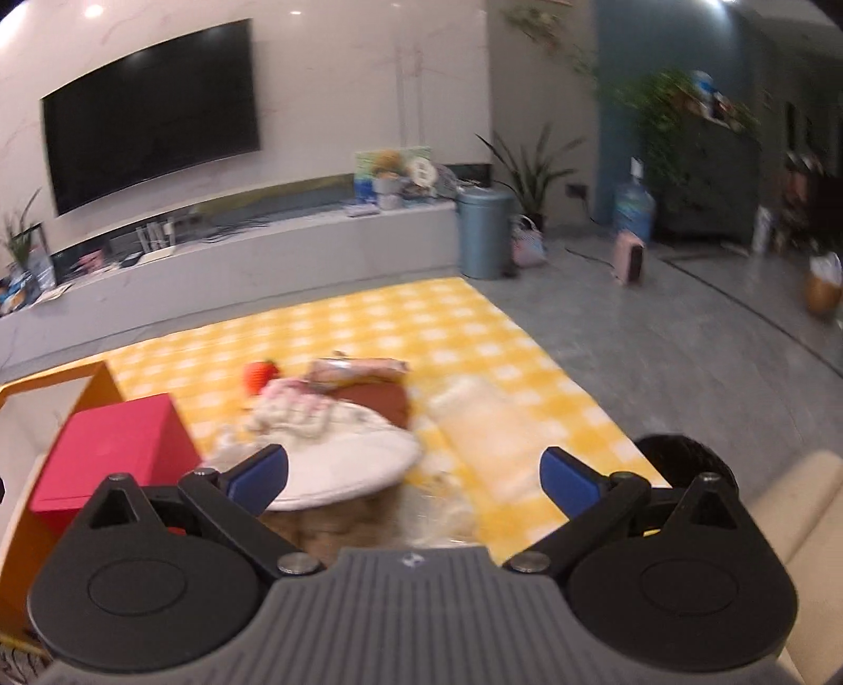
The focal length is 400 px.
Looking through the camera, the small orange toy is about 16.7 inches away.
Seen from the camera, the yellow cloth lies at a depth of 21.9 inches.
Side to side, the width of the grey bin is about 8.9 inches.
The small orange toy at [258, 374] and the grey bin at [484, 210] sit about 54.2 inches from each other.
